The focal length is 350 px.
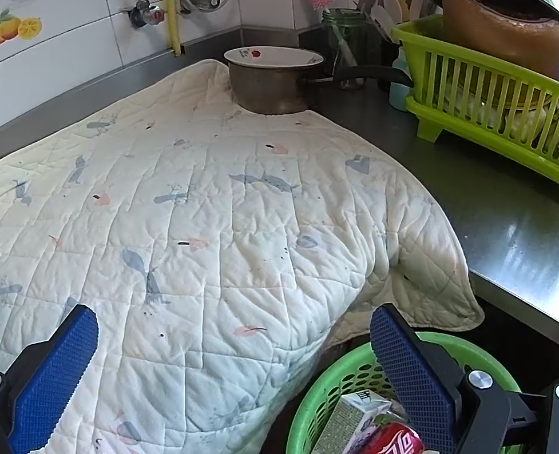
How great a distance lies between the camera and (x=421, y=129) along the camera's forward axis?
1.795 feet

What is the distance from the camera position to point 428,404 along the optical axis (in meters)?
0.078

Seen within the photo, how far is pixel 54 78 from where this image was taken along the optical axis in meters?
0.486

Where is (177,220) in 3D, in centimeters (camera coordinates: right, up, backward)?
(-12.4, 0.7, -41.9)

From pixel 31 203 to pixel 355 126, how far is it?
1.834 ft

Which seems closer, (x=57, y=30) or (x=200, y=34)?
(x=57, y=30)

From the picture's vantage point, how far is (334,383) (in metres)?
0.344

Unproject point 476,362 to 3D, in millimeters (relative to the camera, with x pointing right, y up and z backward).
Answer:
(233, -157, -342)

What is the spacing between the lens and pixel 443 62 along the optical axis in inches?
17.21

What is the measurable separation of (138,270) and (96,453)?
20.4 cm

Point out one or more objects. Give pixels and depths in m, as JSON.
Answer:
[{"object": "lime-green plastic dish rack", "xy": [519, 114], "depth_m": 0.411}, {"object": "steel counter", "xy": [519, 234], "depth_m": 0.389}, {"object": "dented metal saucepan", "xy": [276, 82], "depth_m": 0.565}]

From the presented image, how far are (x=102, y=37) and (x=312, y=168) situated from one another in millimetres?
453

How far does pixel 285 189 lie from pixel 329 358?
0.269 metres

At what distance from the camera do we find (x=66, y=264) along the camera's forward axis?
1.215 ft

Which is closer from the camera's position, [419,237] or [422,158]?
[419,237]

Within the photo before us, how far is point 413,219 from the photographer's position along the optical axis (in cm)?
40.1

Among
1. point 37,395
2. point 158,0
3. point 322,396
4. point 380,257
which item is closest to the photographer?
point 37,395

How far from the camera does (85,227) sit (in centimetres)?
41.7
